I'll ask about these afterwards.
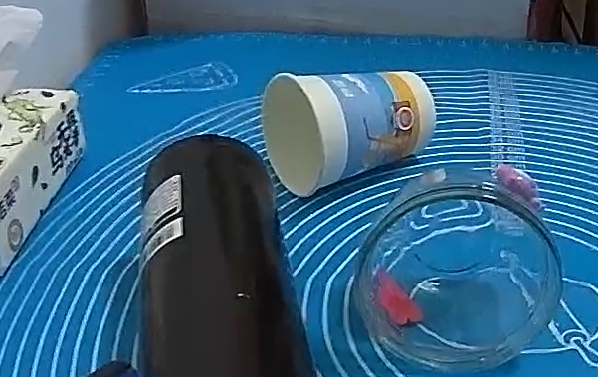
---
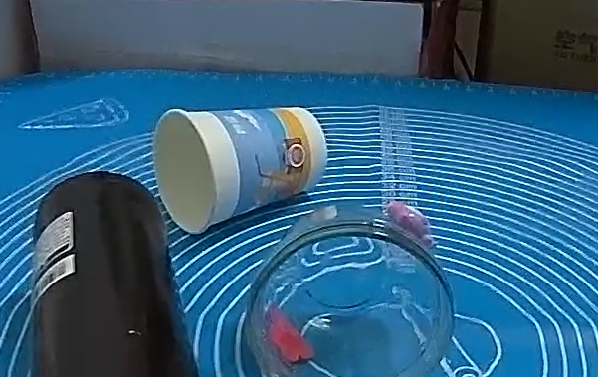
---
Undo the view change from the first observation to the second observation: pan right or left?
left
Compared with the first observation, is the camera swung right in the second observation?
yes
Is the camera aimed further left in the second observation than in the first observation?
no
